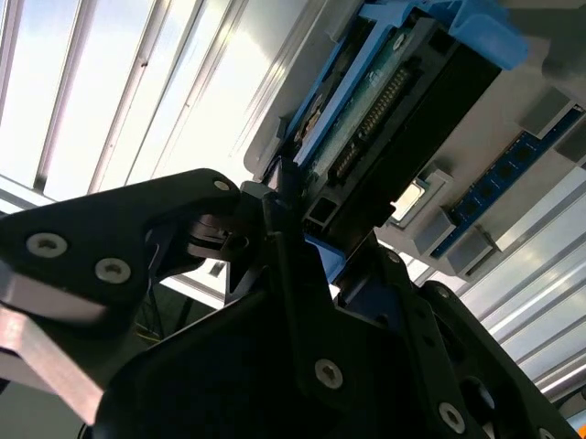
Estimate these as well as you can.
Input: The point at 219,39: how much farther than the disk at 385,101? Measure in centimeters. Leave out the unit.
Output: 12.5
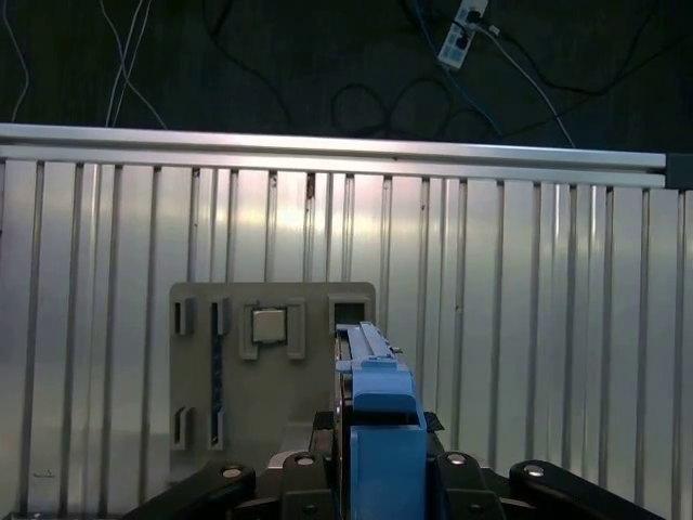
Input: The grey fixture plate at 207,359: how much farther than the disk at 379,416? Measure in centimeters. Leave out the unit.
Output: 30.9
